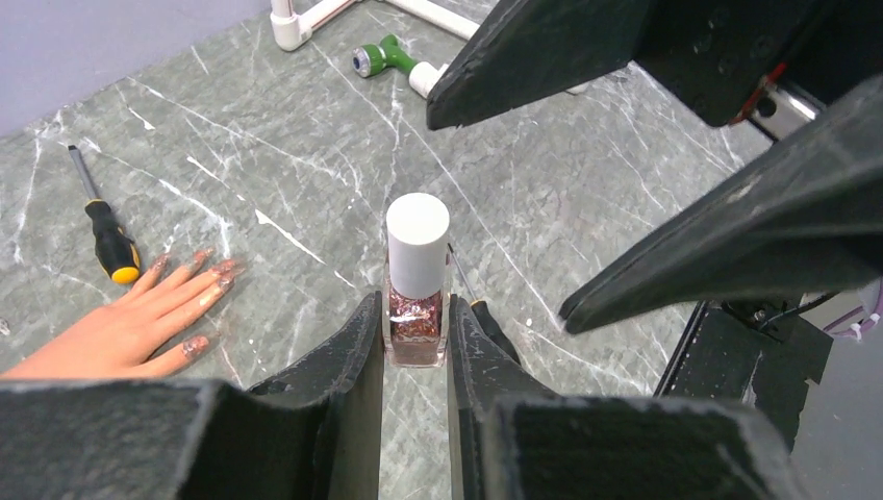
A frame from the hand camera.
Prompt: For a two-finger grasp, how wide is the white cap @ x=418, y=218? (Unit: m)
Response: About 0.014 m.

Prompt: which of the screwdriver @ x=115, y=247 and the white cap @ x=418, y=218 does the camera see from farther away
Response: The screwdriver is farther.

